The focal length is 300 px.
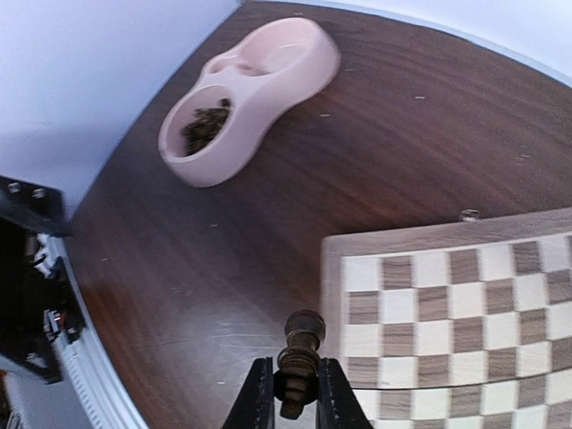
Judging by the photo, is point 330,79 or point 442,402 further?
point 330,79

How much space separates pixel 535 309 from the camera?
190 mm

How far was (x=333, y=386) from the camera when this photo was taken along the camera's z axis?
0.072 metres

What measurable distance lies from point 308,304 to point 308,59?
29.7cm

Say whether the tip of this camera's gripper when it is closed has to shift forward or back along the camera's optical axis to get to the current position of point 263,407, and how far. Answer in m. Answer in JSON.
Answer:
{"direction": "back", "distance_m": 0.028}

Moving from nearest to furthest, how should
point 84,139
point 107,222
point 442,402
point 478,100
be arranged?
point 442,402 < point 478,100 < point 107,222 < point 84,139

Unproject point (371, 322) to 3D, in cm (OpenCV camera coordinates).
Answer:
(7.1, 9.6, 24.7)

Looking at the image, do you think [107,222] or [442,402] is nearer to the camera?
[442,402]

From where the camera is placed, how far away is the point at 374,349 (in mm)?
237

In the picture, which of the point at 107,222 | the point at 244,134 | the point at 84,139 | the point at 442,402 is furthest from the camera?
the point at 84,139

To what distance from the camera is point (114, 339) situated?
0.389m

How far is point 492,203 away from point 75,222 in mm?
728

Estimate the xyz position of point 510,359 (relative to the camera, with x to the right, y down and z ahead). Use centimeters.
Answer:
(18.4, 12.3, 18.5)

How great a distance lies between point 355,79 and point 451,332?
1.072ft

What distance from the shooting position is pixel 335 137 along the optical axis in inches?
14.08

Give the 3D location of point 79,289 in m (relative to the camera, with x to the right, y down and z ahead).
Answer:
(-0.397, 0.146, 0.465)

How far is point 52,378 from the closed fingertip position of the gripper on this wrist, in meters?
0.161

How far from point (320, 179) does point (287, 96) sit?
0.129 m

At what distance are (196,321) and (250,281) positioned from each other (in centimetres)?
9.1

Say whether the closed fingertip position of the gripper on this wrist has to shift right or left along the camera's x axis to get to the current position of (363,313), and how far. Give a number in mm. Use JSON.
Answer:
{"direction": "right", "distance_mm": 63}

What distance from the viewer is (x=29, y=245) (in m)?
0.184

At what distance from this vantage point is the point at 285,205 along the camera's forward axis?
352mm

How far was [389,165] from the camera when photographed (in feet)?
1.043

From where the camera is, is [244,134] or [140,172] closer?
[244,134]

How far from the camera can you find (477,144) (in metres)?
0.284

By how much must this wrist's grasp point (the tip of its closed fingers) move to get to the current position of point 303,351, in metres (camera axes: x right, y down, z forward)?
(0.003, -0.006, 0.006)

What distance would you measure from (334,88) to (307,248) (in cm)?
22.1
